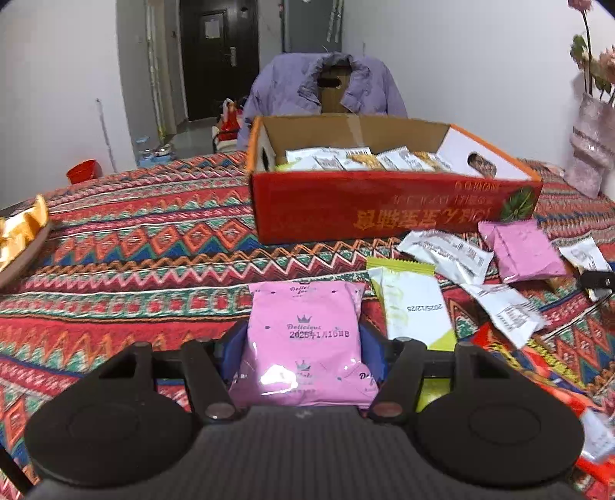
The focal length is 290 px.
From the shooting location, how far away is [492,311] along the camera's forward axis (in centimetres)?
15.5

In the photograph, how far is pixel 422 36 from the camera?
3.544 feet

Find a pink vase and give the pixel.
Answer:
[592,146]

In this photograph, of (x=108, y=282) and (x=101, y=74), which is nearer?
(x=108, y=282)

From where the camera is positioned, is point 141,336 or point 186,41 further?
point 186,41

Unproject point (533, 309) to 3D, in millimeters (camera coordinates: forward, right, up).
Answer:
(158, 167, -38)

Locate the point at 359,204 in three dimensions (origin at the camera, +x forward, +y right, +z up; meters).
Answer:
(0.235, 0.045, 0.044)

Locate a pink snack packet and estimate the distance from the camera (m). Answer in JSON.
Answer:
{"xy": [303, 308], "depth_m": 0.144}

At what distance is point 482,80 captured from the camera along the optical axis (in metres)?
0.815

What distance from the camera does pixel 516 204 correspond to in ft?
0.822

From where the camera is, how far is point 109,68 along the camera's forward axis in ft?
5.088

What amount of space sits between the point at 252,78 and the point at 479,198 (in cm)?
447.7

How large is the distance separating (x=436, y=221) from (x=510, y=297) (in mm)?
112

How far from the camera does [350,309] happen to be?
14.3 cm

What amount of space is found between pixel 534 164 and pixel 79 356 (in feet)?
2.909

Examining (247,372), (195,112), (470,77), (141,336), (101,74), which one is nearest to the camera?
(247,372)

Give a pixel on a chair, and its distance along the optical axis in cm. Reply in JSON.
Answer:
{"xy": [323, 89], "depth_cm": 93.4}

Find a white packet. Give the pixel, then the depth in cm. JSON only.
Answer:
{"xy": [447, 254], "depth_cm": 22.2}

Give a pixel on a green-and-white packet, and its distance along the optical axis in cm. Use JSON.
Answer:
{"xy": [413, 304], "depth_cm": 17.3}

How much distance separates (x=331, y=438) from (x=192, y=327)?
15.8 centimetres

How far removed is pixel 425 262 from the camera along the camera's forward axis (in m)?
0.224

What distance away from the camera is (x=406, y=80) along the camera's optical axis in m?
1.370

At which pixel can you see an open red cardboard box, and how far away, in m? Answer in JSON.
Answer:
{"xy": [346, 208], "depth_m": 0.237}
